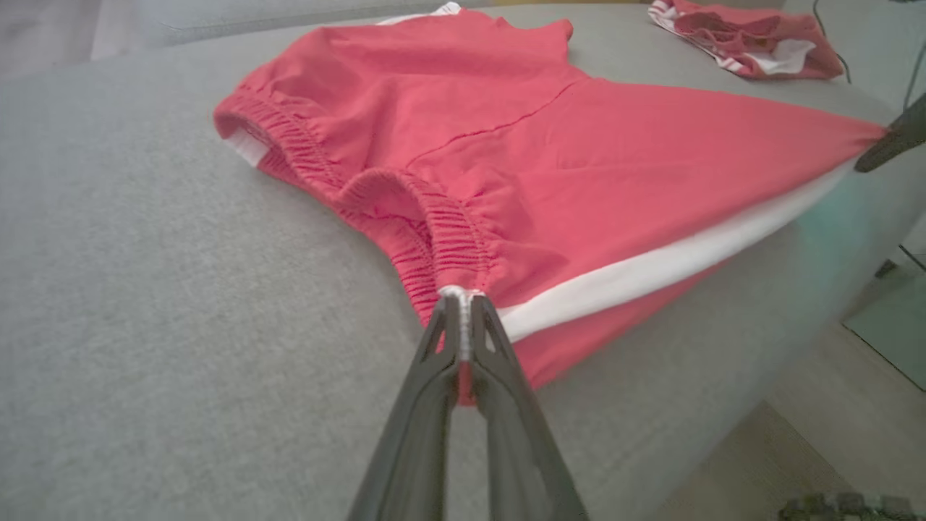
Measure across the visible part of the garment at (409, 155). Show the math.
True span ≈ 25.5 cm
Edges: (230, 95), (720, 260)
Span in pixels = sqrt((720 - 230)^2 + (260 - 95)^2) = 517 px
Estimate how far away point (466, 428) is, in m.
0.140
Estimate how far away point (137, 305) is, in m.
0.142
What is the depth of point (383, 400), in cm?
14.0
